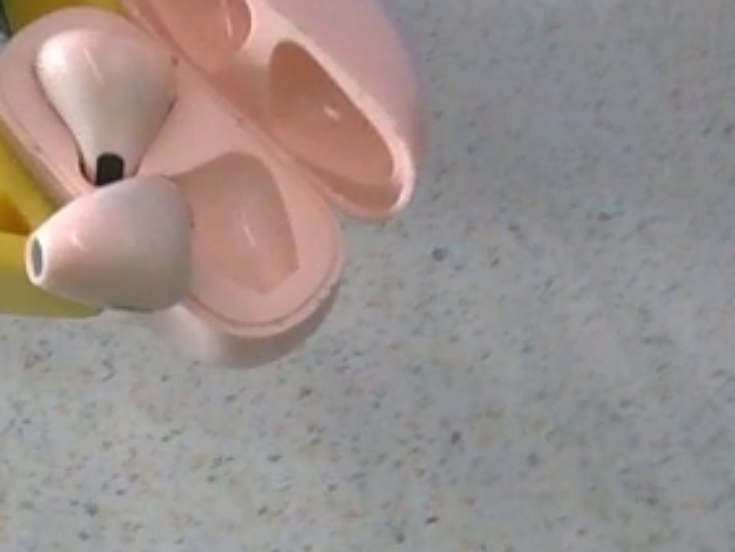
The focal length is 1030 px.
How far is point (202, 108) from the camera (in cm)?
12.0
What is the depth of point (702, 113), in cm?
44.9
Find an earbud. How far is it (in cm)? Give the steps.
Location: (113, 249)
Edge pixels: (27, 243), (189, 243)
Size in pixels = 189 − 27 = 162 px
Actual size ≈ 1.6 cm
Distance from the camera = focal length × actual size / size in pixels = 1030 × 1.6 / 162 = 10.2 cm
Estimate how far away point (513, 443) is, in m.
0.341
